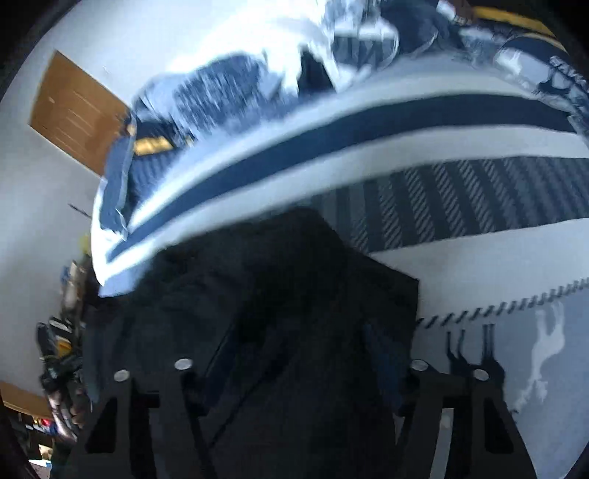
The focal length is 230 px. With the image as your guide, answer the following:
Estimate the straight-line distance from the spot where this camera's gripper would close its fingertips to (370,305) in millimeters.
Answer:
57

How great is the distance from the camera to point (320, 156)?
30.3cm

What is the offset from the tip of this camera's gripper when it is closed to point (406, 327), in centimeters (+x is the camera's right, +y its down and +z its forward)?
(7.9, 1.3, 2.0)

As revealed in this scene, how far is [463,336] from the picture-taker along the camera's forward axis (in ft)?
0.468

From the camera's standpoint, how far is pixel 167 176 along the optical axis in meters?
0.638

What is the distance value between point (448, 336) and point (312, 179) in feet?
0.801

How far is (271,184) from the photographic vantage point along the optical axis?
32.6 cm

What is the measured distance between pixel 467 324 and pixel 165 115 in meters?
0.914

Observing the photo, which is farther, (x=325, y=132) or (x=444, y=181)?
(x=325, y=132)

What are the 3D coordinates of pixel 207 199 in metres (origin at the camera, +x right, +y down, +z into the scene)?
(-0.177, -0.117, 0.407)

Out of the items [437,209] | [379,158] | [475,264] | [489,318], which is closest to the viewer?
[489,318]

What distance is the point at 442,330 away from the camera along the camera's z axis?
154mm

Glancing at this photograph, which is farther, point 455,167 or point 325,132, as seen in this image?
point 325,132

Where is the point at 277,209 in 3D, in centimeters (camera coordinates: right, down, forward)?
(-2.9, -6.6, 29.8)

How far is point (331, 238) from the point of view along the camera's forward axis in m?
0.195

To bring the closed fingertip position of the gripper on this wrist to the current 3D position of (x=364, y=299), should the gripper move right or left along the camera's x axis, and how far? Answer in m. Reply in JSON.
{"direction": "right", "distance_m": 0.047}

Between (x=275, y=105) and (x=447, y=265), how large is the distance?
1.675 feet

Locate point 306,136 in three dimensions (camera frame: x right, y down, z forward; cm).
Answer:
(1.4, -20.5, 34.0)

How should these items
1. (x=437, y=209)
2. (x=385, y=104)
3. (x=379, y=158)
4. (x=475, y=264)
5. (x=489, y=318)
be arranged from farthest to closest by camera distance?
(x=385, y=104)
(x=379, y=158)
(x=437, y=209)
(x=475, y=264)
(x=489, y=318)

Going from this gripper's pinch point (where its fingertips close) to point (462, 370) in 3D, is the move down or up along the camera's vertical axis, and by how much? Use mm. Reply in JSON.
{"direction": "down", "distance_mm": 53}

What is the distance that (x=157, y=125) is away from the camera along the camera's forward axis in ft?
1.957

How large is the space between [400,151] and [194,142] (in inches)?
26.98

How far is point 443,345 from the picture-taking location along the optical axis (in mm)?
149

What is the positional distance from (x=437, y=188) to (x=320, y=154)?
173 millimetres

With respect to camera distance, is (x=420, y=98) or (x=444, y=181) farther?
(x=420, y=98)

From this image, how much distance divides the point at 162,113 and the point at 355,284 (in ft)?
2.721

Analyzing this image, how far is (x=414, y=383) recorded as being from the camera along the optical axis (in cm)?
6.5
